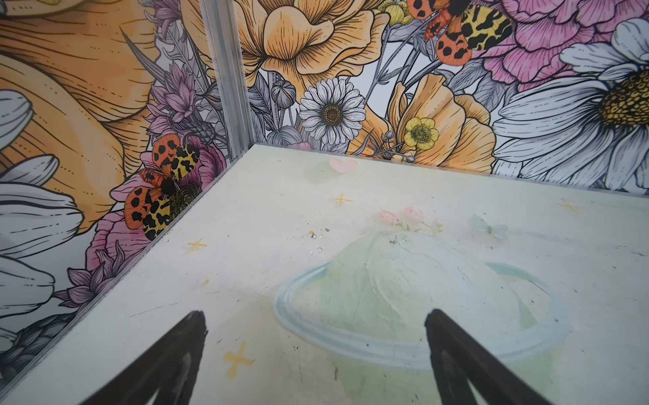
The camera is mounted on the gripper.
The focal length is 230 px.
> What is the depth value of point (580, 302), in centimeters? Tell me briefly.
The z-distance from the camera to point (580, 302) is 22.1 cm.
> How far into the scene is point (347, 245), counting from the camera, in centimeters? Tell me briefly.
In camera coordinates, point (347, 245) has a depth of 27.2 cm.
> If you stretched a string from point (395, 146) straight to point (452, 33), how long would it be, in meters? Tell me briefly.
Between point (395, 146) and point (452, 33), the distance is 0.178 m.
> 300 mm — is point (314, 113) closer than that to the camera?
No.
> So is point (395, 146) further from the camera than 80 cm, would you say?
No.
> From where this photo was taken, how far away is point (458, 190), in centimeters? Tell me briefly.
Looking through the camera, point (458, 190) is about 35.5 cm away.
